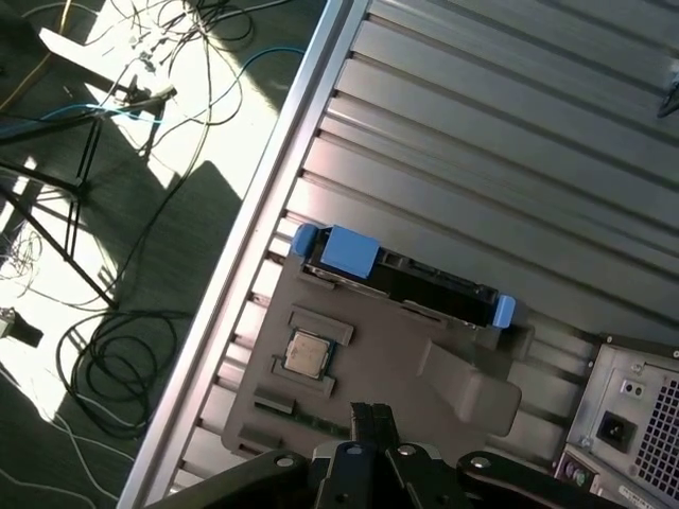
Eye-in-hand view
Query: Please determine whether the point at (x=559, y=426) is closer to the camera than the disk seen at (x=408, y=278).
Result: no
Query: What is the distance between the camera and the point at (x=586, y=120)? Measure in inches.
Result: approximately 15.2 inches
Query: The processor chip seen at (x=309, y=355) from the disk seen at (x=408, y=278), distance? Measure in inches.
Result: approximately 6.4 inches
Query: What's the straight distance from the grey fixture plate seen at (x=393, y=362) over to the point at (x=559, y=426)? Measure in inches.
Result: approximately 6.4 inches
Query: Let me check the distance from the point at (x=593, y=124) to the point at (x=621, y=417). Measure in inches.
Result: approximately 10.2 inches
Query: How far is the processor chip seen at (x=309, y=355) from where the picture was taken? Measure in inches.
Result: approximately 13.9 inches
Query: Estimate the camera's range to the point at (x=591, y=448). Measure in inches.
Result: approximately 13.7 inches
